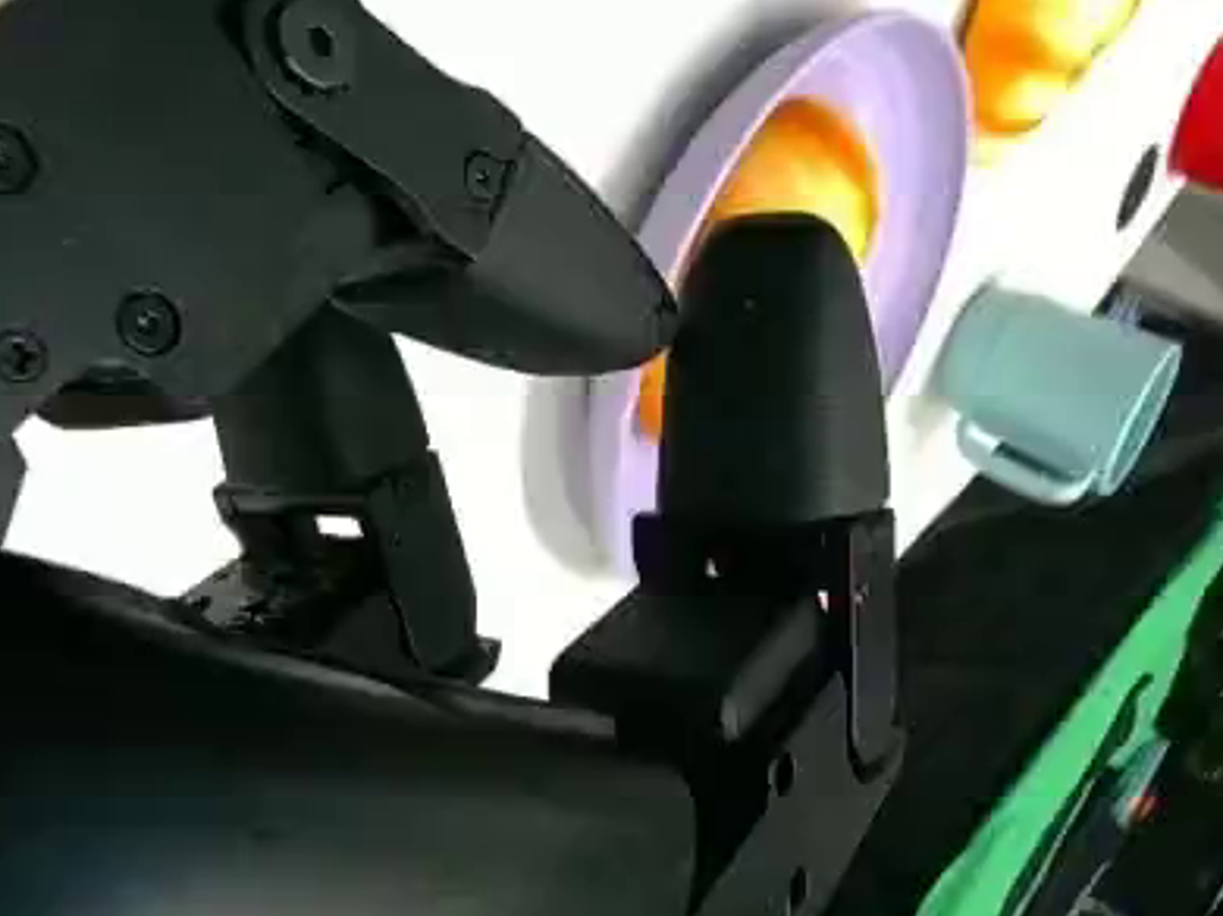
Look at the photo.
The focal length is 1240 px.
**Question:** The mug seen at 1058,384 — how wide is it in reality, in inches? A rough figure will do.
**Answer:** 5in

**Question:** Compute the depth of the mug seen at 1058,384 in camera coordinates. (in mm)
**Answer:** 567mm

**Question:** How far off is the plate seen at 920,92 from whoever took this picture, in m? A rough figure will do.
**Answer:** 0.40m

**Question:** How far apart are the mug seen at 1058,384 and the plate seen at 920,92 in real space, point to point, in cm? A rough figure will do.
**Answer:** 21cm

